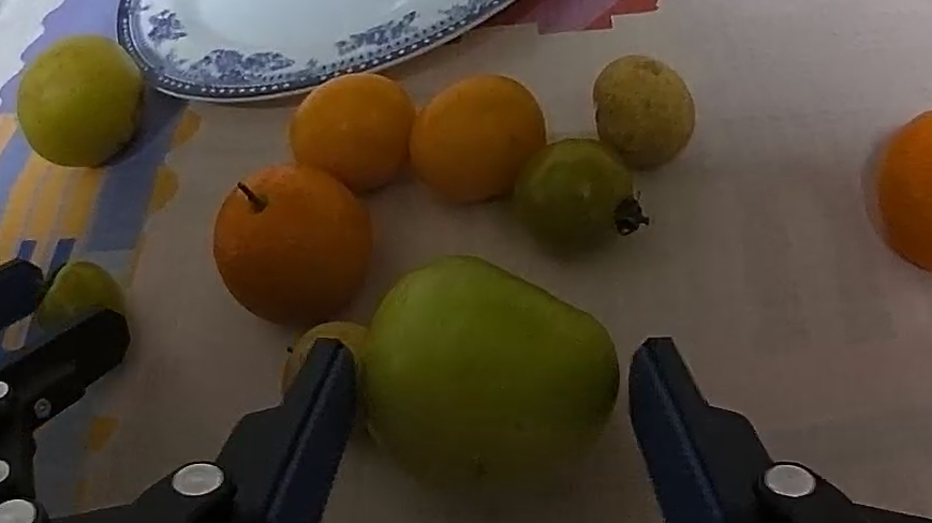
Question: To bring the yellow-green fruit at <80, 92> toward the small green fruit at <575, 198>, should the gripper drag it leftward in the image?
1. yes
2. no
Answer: 2

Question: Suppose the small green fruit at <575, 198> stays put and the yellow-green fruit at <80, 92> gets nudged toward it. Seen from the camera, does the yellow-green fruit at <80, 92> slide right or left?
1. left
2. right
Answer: 2

